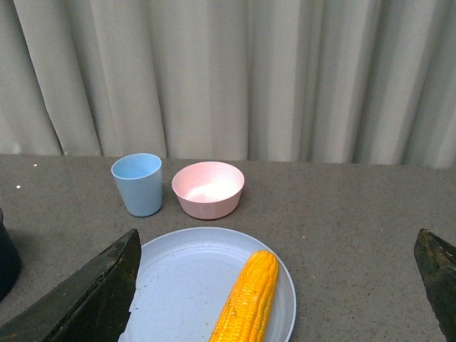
Query: Would the gripper have to move left or right to meet the yellow corn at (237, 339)?
Result: Left.
Query: After going 5 centimetres forward, am I still short of the yellow corn? (yes/no)
Result: Yes.
